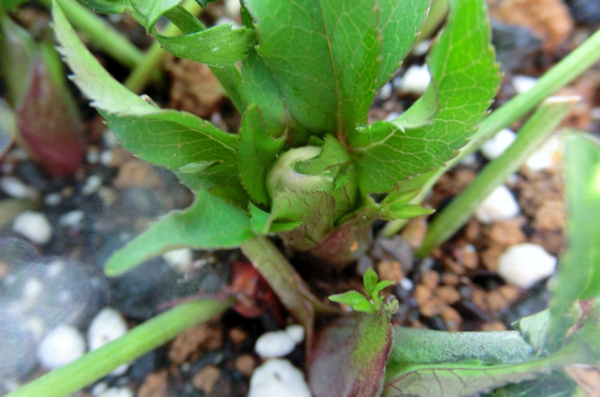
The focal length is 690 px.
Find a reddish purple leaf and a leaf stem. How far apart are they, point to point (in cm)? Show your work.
Reddish purple leaf: pixel (50, 118), depth: about 11.5 cm
Leaf stem: pixel (495, 172), depth: about 10.0 cm
Gap across the image: about 7.1 cm
Depth gap = 11.5 - 10.0 = 1.5 cm
Distance = sqrt(gap across the image^2 + depth gap^2) = sqrt(7.1^2 + 1.5^2) = 7.3 cm
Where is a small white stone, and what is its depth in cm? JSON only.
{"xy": [107, 333], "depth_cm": 10.4}
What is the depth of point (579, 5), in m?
0.123
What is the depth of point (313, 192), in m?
0.079
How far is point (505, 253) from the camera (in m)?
0.106
